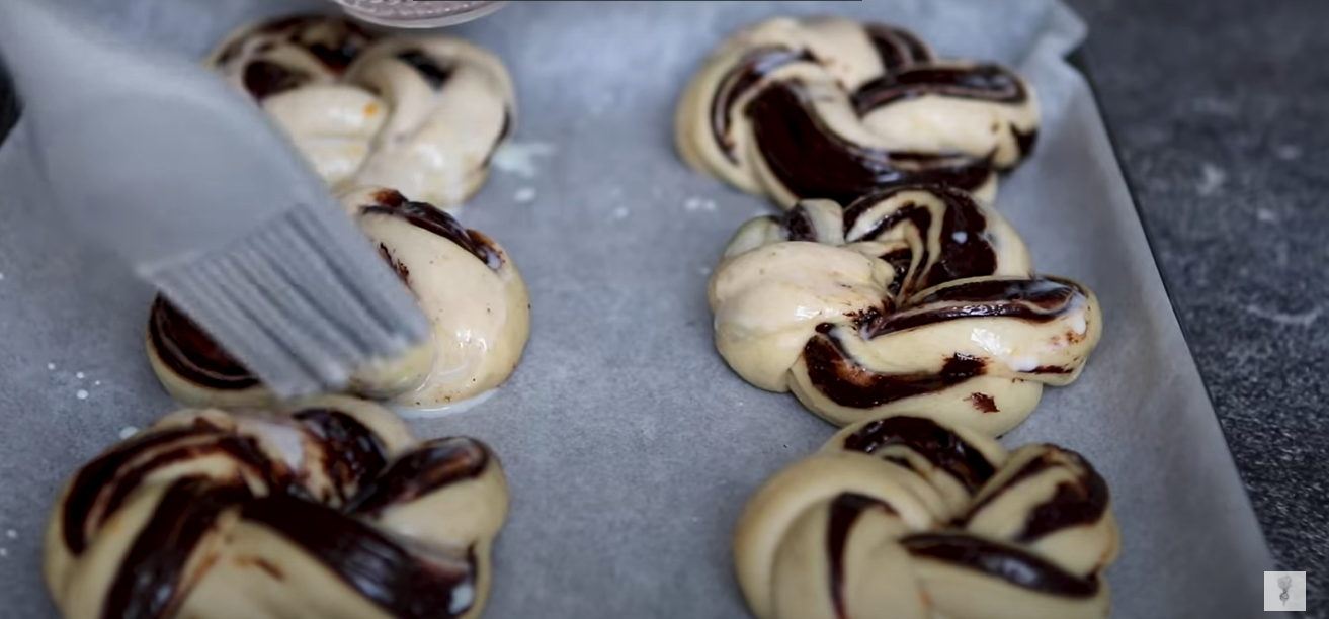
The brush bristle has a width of 4 cm.
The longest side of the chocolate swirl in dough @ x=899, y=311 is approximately 9 cm.
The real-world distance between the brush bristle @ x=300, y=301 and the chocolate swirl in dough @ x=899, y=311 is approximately 14 cm.
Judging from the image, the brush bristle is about 6 cm long.
